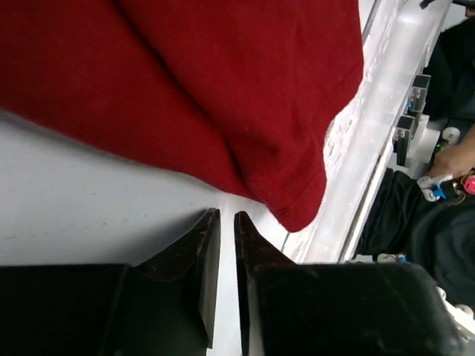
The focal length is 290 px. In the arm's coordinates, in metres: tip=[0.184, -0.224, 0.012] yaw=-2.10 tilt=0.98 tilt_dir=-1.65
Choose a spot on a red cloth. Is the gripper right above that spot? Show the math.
Red cloth: at (221, 92)
Spot straight below the gripper: (217, 208)
Error right in the image ~ -0.016 m
Error up in the image ~ 0.066 m
Image right, in the arm's axes = (cos(yaw), sin(yaw)) = (cos(-2.10), sin(-2.10)) = (-0.505, -0.863)
Image up, in the arm's axes = (-sin(yaw), cos(yaw)) = (0.863, -0.505)
Move = error right * image right + error up * image up = -0.016 * (-0.505, -0.863) + 0.066 * (0.863, -0.505) = (0.065, -0.020) m
Goal = tip + move = (0.184, -0.224) + (0.065, -0.020) = (0.249, -0.244) m
Length of the move = sqrt(0.065**2 + (-0.020)**2) = 0.068 m
Lined up (within 0.02 m)? 0.068 >= 0.02, so no
